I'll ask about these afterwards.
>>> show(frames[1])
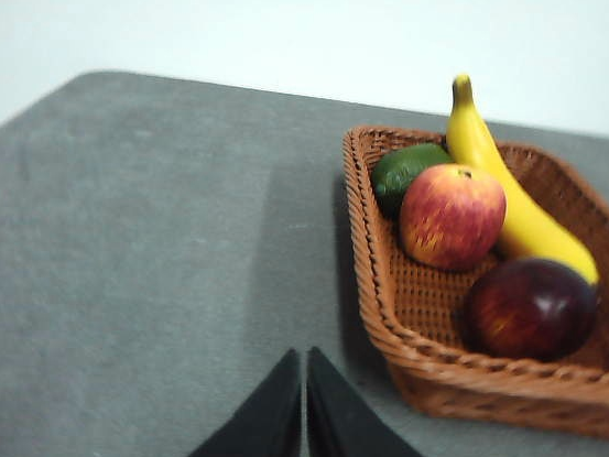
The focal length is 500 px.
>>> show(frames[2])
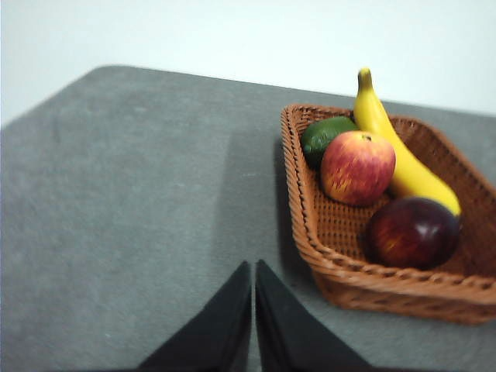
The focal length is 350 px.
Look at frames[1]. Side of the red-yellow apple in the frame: right.
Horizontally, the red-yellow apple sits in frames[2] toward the right.
